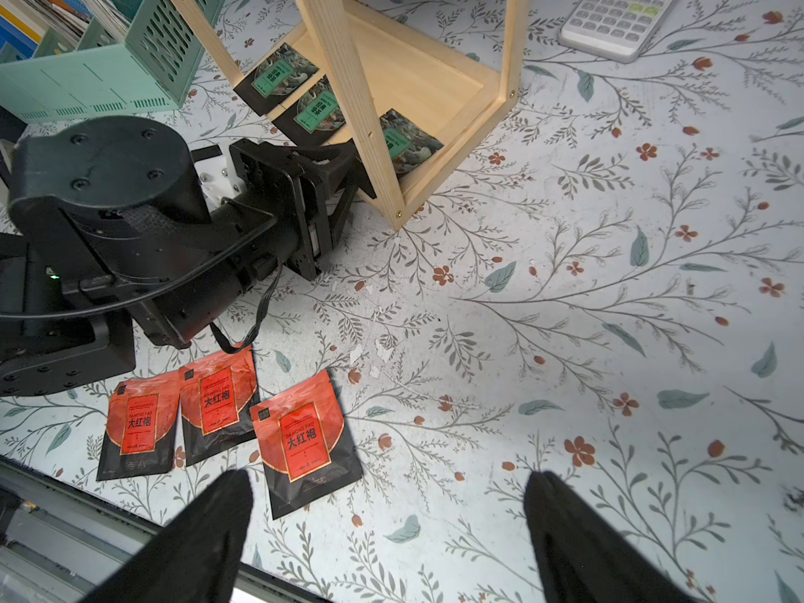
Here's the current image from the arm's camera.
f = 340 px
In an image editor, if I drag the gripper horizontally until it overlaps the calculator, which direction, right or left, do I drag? right
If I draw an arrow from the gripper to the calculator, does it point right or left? right
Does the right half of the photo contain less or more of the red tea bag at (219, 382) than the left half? less
